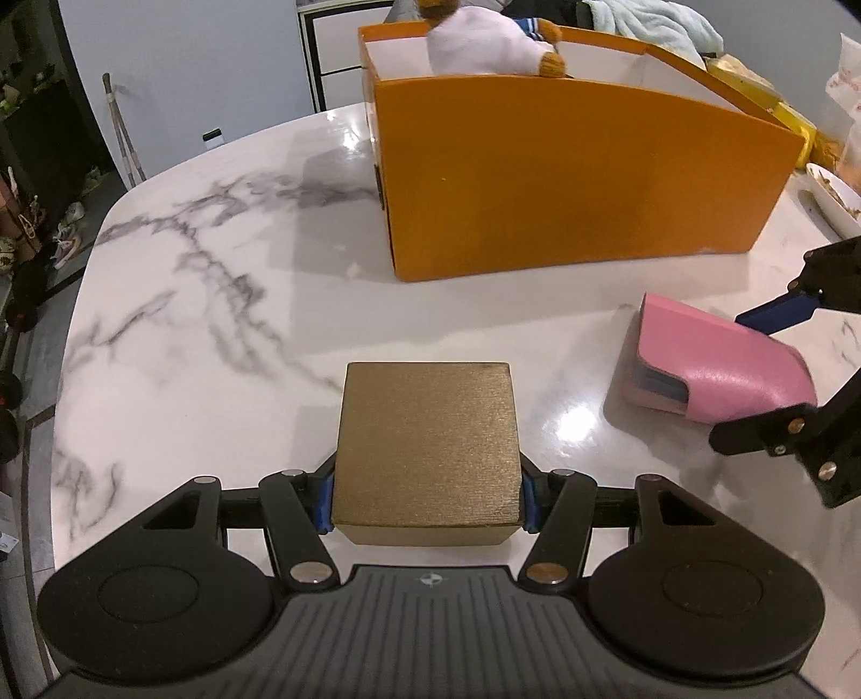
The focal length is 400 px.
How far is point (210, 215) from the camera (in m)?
0.256
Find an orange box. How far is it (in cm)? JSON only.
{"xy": [638, 156], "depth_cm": 15.2}
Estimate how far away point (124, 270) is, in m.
0.231
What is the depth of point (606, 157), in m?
0.151
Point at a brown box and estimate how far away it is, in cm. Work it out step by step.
Pixel: (429, 450)
Edges: (337, 454), (519, 454)
Apparent size = 519 - 337 = 182 px
Actual size ≈ 5.4 cm
Distance from the camera = focal length * actual size / apparent size = 400 * 5.4 / 182 = 11.9 cm
